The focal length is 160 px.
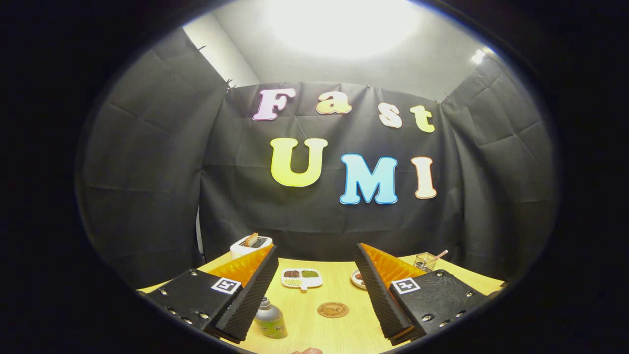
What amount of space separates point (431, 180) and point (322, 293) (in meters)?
0.920

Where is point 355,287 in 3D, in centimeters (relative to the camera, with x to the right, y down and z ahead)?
(12.5, 41.9, 43.9)

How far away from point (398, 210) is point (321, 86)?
1.042 meters

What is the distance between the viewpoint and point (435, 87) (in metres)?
1.420

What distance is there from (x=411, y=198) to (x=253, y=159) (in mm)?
909

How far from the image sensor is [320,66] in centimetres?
150.1

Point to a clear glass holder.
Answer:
(425, 260)

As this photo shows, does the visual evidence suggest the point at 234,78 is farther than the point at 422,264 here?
Yes

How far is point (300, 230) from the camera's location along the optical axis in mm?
750

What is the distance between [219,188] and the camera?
77.4cm

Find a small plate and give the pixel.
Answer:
[358, 279]

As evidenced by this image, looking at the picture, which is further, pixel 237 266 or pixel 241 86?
pixel 241 86

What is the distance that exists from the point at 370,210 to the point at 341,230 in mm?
191

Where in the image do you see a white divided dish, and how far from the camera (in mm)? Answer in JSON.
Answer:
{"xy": [301, 278], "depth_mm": 492}

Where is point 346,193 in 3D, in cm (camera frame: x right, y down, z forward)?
(13.2, 6.0, 79.4)

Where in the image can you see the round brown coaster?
(333, 309)

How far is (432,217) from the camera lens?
2.595ft

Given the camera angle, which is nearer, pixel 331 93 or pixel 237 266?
pixel 237 266

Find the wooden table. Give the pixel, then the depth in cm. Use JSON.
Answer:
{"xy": [339, 290], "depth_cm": 42.9}

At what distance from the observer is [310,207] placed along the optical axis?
774 millimetres

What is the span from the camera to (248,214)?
0.755 m

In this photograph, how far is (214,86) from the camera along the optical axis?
29.87 inches

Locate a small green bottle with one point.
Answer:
(270, 320)
